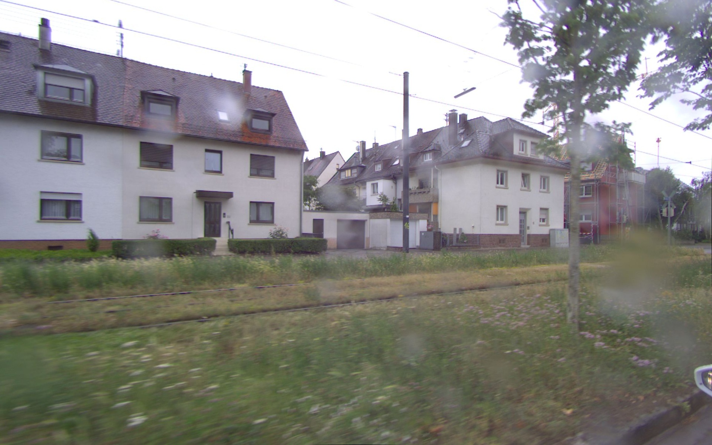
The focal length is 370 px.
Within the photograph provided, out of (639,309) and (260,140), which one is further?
(260,140)

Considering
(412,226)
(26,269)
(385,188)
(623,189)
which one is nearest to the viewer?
(26,269)

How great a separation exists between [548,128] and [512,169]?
27.5m

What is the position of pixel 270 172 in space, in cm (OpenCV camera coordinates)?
(-557, -317, 2300)

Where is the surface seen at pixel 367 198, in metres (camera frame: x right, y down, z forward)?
(0.94, -2.67, 38.48)

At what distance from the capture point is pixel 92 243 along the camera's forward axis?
16.6 metres

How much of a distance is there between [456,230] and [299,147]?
14.1 m

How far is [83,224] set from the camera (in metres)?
18.0

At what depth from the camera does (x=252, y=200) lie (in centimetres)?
2250

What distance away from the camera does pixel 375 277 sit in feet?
34.2

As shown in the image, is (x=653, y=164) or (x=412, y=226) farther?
(x=653, y=164)

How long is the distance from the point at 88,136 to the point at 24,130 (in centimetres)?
241

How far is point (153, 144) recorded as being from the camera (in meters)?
19.6

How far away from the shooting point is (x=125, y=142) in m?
18.9

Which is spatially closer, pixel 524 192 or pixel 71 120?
pixel 71 120

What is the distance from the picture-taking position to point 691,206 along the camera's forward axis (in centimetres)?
5215

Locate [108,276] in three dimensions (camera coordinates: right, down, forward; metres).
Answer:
(-6.01, 1.19, 8.76)

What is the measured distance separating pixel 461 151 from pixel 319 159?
108 feet

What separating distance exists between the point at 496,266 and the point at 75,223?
1954cm

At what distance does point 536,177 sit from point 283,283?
92.8 ft

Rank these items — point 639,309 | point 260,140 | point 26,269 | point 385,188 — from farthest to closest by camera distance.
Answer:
point 385,188 → point 260,140 → point 26,269 → point 639,309

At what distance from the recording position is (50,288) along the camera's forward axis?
8.02 metres

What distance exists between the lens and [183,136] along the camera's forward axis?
2025 centimetres
